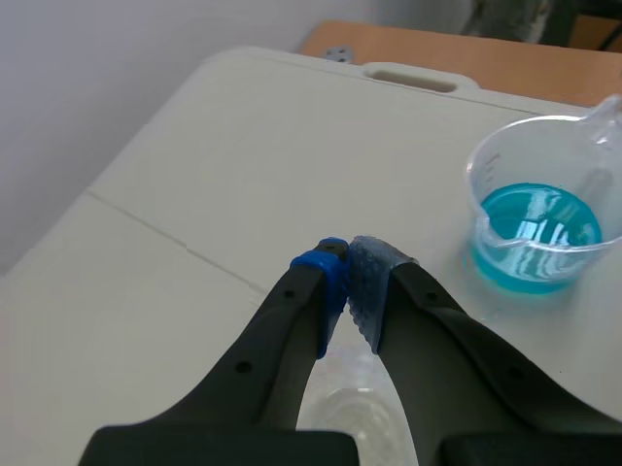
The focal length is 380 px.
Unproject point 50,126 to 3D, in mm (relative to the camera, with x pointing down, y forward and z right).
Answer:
(-157, 516, -361)

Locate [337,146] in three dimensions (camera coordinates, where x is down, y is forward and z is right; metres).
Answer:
(-0.095, 0.383, 0.023)

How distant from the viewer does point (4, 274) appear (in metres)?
0.533

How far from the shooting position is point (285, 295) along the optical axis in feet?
0.293

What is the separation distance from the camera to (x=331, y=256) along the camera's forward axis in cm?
10.7

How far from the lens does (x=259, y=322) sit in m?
0.077

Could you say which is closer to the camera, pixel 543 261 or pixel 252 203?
pixel 543 261

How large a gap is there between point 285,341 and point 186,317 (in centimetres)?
28.3

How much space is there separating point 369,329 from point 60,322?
36.7cm

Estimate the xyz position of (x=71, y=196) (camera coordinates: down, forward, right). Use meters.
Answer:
(-0.068, 0.572, -0.367)

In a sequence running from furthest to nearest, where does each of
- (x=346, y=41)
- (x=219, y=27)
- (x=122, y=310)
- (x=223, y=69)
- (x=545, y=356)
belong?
(x=346, y=41), (x=219, y=27), (x=223, y=69), (x=122, y=310), (x=545, y=356)

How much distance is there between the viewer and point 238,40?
72.1cm

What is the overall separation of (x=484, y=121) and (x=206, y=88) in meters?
0.339

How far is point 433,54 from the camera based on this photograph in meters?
0.748

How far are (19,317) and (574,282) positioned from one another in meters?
0.493

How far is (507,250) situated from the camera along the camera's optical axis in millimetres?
219

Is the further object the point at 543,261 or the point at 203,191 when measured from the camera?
the point at 203,191

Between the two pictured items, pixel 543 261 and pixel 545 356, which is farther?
pixel 545 356

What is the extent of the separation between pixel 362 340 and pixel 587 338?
146 mm

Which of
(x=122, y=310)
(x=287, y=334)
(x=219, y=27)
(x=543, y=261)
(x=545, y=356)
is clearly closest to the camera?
(x=287, y=334)

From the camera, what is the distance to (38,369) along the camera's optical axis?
344mm

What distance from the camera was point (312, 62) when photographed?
1.513ft

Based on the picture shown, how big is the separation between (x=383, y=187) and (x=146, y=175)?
10.74 inches
